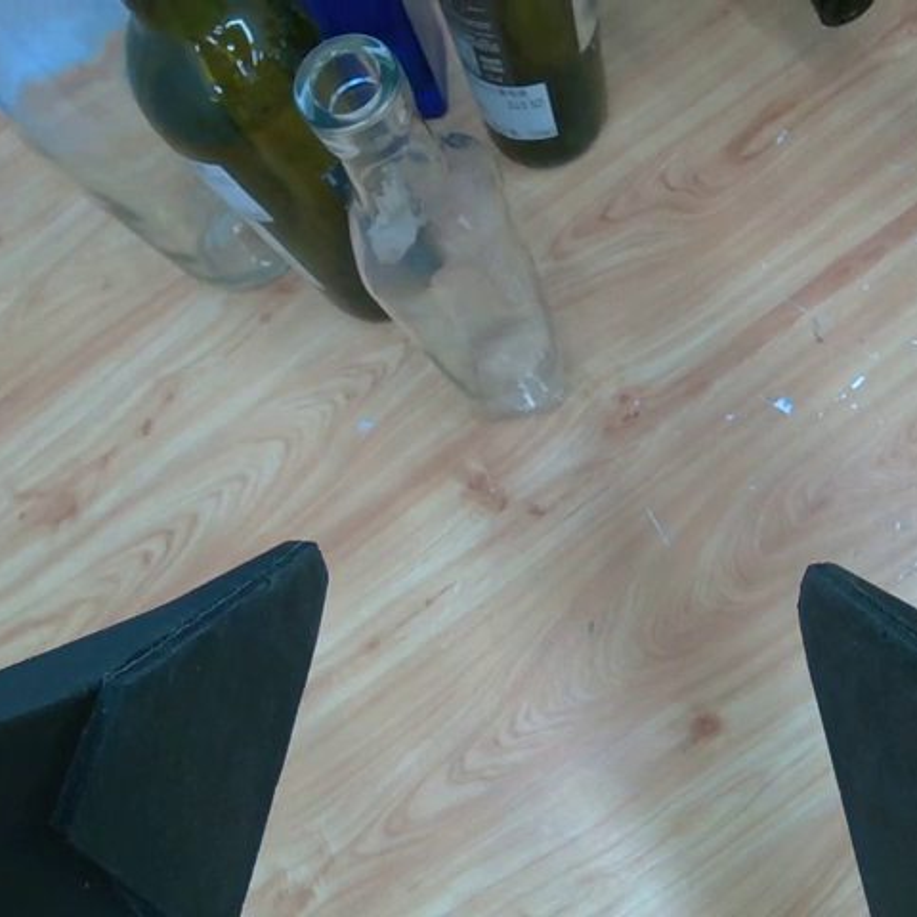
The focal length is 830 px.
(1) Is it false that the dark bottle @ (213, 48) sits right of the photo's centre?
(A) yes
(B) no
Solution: (A)
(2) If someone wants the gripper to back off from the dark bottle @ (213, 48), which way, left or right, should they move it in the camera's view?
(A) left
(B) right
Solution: (B)
